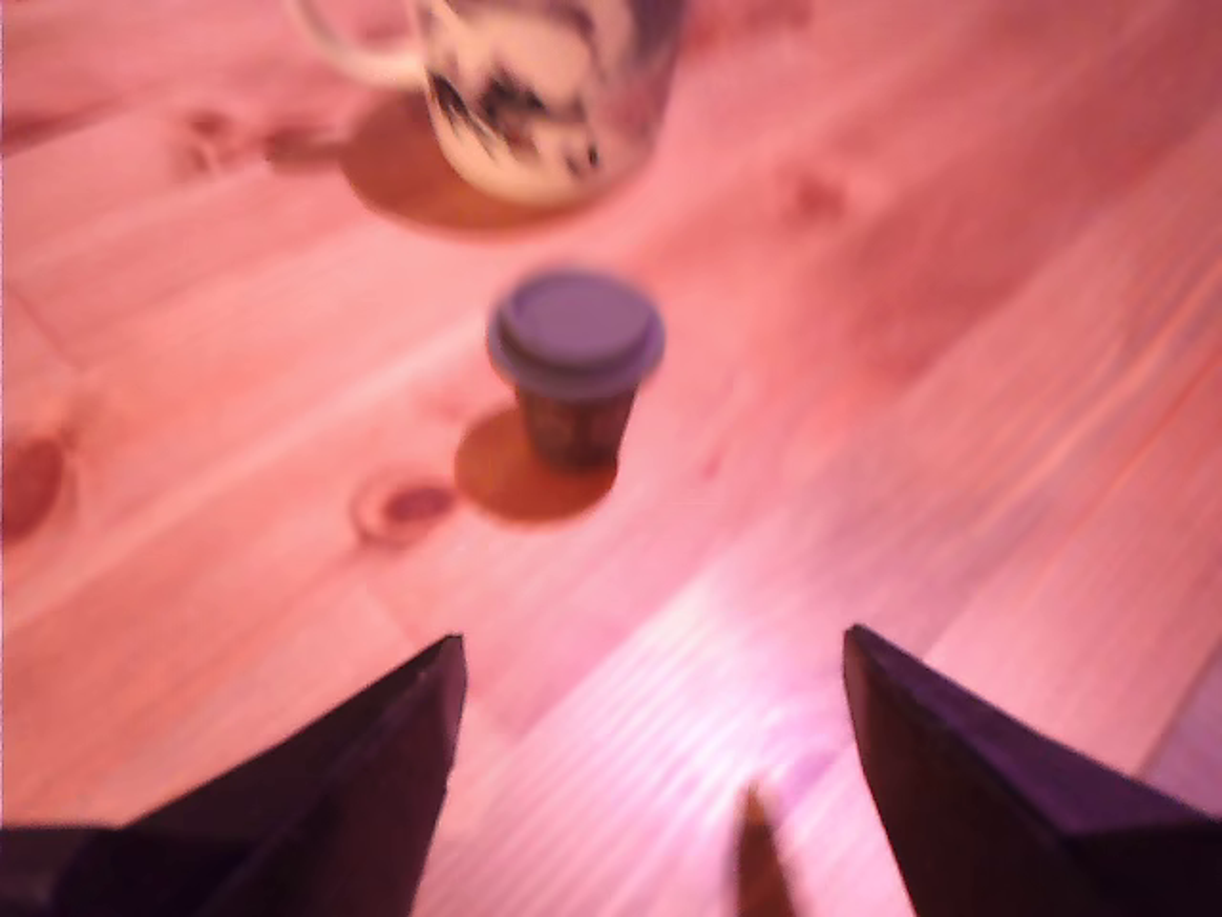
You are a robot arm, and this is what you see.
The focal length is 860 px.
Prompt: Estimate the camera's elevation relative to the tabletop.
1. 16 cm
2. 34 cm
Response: 1

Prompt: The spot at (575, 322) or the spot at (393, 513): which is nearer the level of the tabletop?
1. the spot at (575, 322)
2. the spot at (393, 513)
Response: 2

